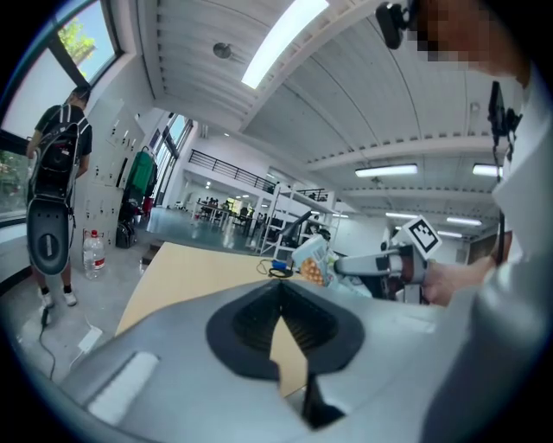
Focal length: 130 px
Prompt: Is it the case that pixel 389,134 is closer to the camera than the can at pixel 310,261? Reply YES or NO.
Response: NO

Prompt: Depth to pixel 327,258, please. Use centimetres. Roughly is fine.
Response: 19 centimetres

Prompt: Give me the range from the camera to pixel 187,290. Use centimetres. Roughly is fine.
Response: 41 centimetres

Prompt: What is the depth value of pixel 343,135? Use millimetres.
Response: 1848 millimetres

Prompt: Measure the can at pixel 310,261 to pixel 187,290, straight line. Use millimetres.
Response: 514 millimetres

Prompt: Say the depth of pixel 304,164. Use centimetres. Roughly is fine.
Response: 319 centimetres

